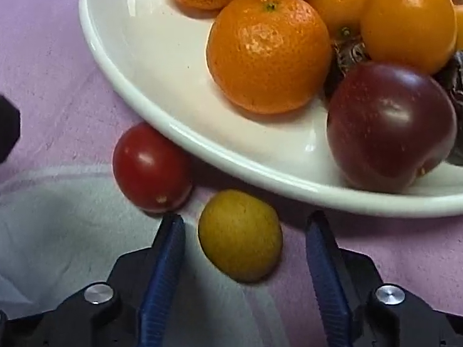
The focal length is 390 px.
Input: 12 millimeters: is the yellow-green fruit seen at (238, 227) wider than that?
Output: yes
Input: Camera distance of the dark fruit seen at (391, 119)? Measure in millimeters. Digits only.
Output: 95
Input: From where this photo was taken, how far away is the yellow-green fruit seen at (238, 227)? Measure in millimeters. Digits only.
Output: 105
